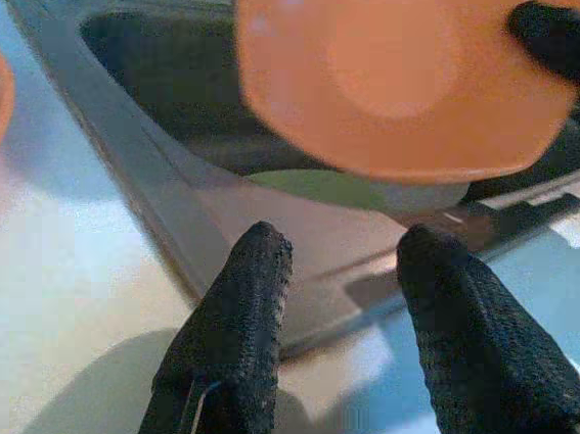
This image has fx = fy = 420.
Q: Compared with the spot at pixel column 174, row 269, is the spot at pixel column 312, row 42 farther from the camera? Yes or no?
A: yes
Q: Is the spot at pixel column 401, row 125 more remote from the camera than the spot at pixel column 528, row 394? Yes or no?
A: yes
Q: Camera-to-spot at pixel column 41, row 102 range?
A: approximately 21.0 centimetres
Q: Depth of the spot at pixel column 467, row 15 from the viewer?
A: approximately 21.4 centimetres
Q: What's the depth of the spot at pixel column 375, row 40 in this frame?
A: approximately 21.5 centimetres
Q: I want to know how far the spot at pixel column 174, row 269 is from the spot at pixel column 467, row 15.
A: approximately 19.7 centimetres
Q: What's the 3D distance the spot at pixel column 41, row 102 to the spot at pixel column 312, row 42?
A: approximately 14.0 centimetres
